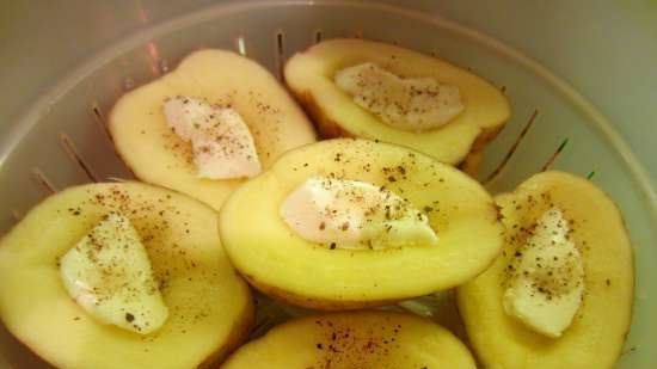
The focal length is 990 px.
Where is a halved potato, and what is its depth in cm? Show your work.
Pixel: (361, 268)
Opposite edges: (220, 234), (499, 222)
Size in pixels = √((499 - 220)² + (234 - 222)²) = 279 px
Actual size ≈ 8.6 cm
Depth = focal length × actual size / size in pixels = 990 × 8.6 / 279 = 30.5 cm
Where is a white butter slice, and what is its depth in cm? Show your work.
Pixel: (354, 215)
Opposite edges: (282, 203), (433, 229)
Size in pixels = √((433 - 282)² + (229 - 203)²) = 153 px
Actual size ≈ 4.7 cm
Depth = focal length × actual size / size in pixels = 990 × 4.7 / 153 = 30.4 cm
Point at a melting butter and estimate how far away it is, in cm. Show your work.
Pixel: (114, 277)
Opposite edges: (87, 234), (148, 332)
Size in pixels = √((148 - 87)² + (332 - 234)²) = 115 px
Actual size ≈ 3.7 cm
Depth = focal length × actual size / size in pixels = 990 × 3.7 / 115 = 31.9 cm
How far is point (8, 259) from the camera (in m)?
0.320
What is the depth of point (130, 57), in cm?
40.3
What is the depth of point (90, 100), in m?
0.390
